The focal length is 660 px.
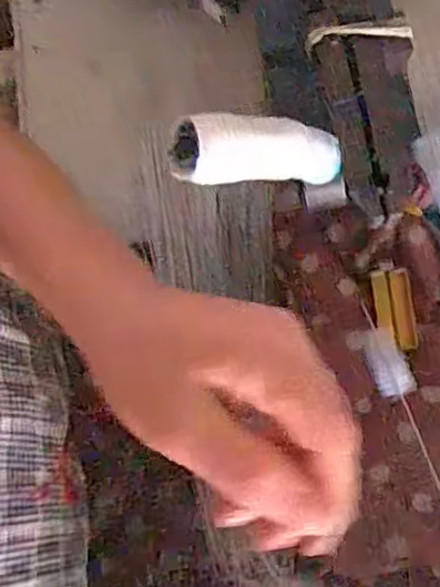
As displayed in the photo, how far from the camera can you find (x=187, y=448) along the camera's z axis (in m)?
0.248

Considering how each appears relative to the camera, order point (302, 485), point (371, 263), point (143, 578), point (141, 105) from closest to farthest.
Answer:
point (302, 485)
point (371, 263)
point (143, 578)
point (141, 105)

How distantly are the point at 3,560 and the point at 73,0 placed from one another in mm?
427

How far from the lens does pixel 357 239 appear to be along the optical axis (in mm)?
409

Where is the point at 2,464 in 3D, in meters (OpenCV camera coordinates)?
(-0.090, 0.070, 0.307)

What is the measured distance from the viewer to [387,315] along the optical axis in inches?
15.98

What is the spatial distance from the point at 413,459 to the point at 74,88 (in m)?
0.404

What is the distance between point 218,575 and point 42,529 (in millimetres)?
165

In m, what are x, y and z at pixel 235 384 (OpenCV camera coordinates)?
(0.007, 0.031, 0.240)

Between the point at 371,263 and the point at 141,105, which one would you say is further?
the point at 141,105

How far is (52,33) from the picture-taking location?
554 millimetres

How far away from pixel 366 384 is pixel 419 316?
54 mm

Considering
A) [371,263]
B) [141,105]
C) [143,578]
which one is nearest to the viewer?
[371,263]

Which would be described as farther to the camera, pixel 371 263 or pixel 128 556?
pixel 128 556

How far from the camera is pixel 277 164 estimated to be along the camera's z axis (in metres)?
0.267

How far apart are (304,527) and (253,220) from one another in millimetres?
282

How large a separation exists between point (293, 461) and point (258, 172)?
0.362ft

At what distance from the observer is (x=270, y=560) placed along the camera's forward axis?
1.454ft

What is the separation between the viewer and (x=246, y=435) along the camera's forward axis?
0.793 feet

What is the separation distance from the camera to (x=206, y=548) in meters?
0.451

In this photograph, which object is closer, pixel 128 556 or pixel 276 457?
pixel 276 457

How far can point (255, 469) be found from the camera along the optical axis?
0.241m

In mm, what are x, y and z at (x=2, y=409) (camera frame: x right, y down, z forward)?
(-94, 48, 313)
